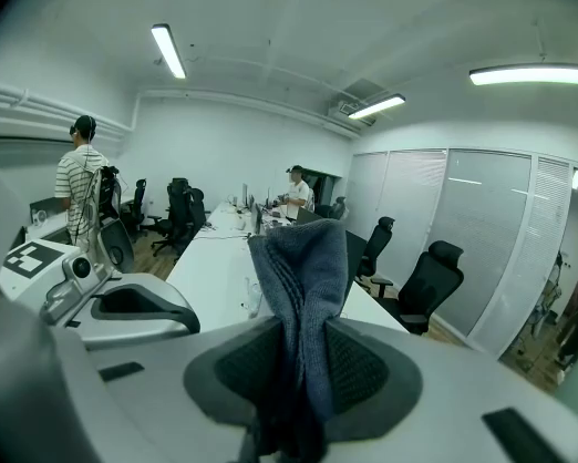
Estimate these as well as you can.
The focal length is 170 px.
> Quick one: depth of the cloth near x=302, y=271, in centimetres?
Around 10.6 centimetres.
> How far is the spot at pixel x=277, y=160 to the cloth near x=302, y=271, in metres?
That's roughly 3.803 metres.
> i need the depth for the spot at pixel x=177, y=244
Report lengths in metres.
Somewhere near 2.528 metres.
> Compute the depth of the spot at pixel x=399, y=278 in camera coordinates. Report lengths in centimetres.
It's 244.6 centimetres away.
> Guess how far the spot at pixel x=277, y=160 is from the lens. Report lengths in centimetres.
About 354.5 centimetres from the camera.
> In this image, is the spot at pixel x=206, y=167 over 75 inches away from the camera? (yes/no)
Yes.
